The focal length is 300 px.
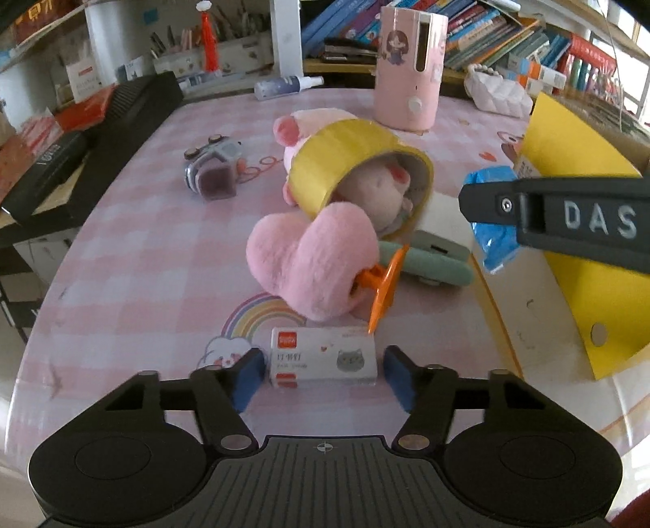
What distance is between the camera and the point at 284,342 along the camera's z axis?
0.507 ft

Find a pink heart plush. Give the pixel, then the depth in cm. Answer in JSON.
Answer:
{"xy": [313, 259], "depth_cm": 14.6}

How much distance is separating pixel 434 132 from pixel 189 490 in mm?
416

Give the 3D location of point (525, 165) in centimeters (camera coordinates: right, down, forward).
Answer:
(18.6, -10.7, 22.5)

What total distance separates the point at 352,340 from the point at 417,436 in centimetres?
9.3

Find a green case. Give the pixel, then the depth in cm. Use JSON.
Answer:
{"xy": [438, 268], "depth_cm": 17.9}

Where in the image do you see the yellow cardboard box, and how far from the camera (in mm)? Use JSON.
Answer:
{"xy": [568, 162], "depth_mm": 167}

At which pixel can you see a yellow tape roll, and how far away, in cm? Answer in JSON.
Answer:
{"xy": [345, 162], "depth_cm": 15.5}

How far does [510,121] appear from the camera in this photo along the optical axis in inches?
16.29

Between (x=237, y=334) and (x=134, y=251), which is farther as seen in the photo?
(x=134, y=251)

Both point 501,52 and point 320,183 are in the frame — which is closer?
point 320,183

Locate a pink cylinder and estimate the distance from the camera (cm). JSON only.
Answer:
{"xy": [408, 68], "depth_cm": 27.5}

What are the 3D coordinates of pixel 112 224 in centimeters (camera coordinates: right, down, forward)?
(-21.1, -5.5, 24.2)

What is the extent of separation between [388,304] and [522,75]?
2.087 feet

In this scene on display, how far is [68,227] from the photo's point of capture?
0.278 metres

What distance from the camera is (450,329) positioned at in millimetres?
175

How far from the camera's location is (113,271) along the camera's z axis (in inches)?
8.09

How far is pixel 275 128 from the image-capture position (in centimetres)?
18.8

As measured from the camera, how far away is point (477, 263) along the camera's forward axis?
0.207 m

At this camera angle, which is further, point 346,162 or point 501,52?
point 501,52

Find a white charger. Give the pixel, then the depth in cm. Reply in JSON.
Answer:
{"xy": [443, 227], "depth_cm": 19.3}

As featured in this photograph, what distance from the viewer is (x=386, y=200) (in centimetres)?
18.0
